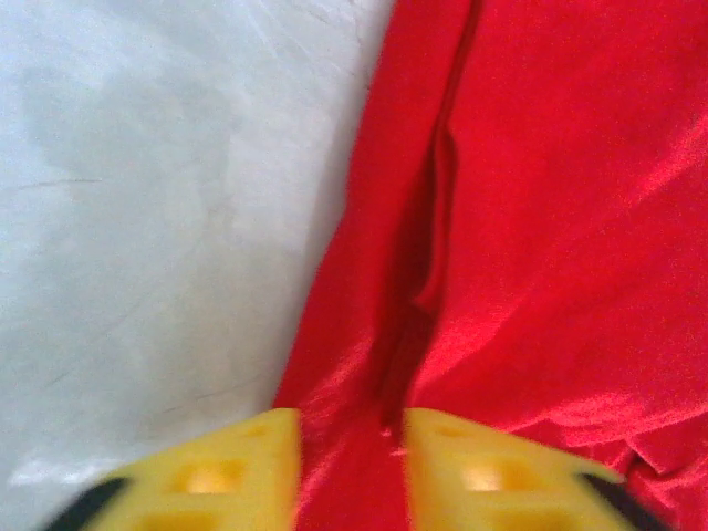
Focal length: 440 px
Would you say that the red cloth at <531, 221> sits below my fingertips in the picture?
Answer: No.
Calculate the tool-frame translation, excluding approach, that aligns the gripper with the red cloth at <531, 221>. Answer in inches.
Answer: Right: 1.8 inches; up: 1.4 inches.
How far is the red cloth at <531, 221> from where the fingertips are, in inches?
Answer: Around 2.6 inches.
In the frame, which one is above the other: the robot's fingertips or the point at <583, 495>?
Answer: The robot's fingertips.
